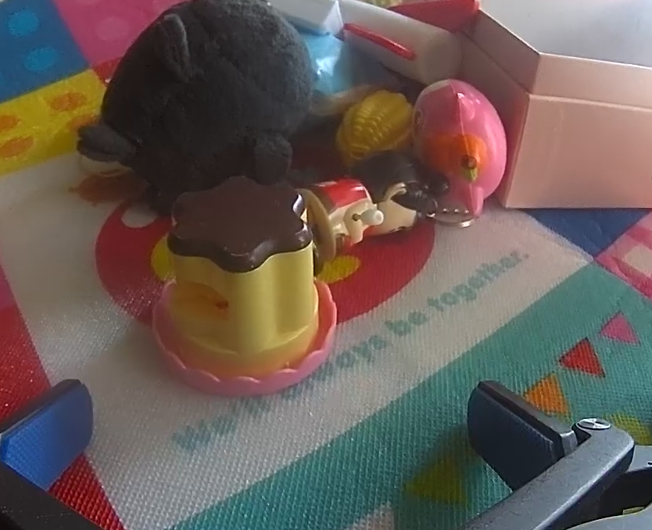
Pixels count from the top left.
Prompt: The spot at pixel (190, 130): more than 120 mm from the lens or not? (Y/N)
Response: Y

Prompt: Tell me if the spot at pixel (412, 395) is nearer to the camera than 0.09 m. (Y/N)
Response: N

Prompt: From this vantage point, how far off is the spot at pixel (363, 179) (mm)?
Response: about 205 mm

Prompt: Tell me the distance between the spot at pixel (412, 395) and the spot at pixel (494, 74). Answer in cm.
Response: about 14.3 cm

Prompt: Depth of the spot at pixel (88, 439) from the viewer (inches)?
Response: about 5.4 in

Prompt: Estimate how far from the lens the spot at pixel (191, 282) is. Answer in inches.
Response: about 5.9 in

